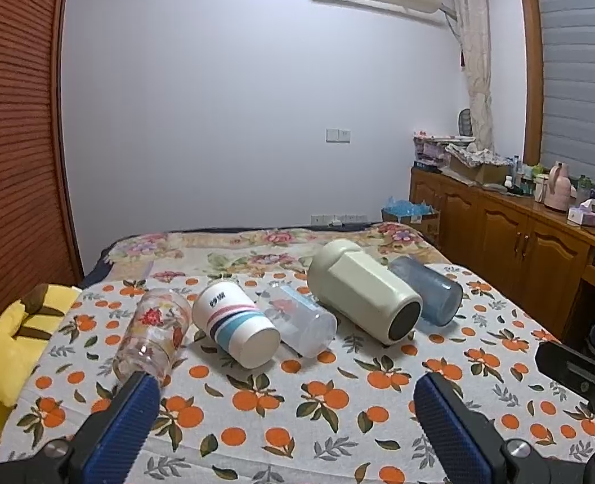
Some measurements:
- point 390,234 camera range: 157cm.
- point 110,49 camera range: 176cm.
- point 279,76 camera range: 210cm.
